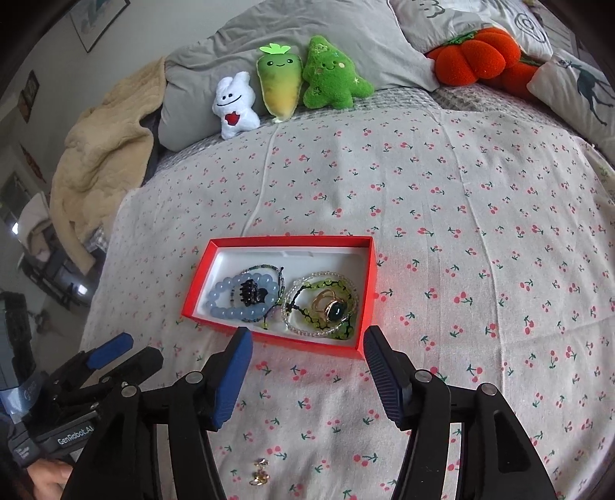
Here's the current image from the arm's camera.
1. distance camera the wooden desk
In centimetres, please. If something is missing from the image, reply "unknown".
unknown
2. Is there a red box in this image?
Yes.
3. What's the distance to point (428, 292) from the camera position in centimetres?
Roughly 20.2 cm.
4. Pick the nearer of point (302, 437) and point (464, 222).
Point (302, 437).
